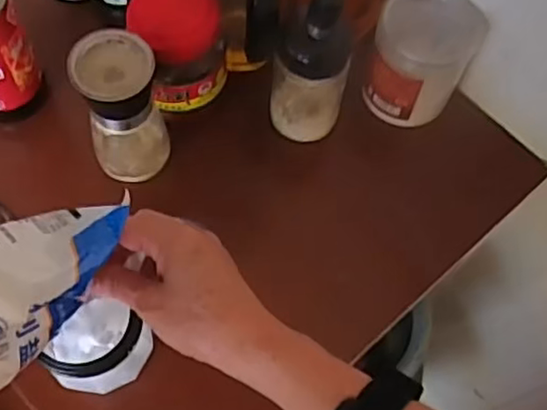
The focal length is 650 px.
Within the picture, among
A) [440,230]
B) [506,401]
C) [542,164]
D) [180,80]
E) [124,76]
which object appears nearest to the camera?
[124,76]

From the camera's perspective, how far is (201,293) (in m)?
0.35

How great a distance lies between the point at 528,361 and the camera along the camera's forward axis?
0.96 meters

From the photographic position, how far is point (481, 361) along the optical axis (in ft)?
3.42

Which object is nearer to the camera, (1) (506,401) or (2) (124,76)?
(2) (124,76)

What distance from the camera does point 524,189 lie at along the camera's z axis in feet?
2.09

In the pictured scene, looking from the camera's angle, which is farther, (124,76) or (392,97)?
(392,97)

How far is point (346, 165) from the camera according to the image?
704mm

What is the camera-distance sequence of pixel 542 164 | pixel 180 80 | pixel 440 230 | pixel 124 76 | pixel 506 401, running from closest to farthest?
pixel 124 76, pixel 180 80, pixel 542 164, pixel 440 230, pixel 506 401

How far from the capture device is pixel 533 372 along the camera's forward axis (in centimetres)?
95.9

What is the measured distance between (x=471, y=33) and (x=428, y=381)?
70.9 centimetres

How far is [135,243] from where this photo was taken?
1.239 feet

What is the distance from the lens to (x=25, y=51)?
22.02 inches

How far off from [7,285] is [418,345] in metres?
0.46

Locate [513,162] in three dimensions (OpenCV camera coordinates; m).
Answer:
(0.234, -0.040, 0.641)

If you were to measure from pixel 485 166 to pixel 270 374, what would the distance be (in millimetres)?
408

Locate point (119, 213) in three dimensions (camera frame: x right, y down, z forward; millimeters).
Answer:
(-82, 5, 342)

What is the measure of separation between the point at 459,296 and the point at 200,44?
0.57 meters

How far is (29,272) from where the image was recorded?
0.31 metres

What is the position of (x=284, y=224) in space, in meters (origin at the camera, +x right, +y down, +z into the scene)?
(0.012, 0.023, 0.725)

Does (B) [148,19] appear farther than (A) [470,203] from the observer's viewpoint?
No

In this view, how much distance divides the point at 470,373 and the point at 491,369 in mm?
41

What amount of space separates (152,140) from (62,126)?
0.450 ft
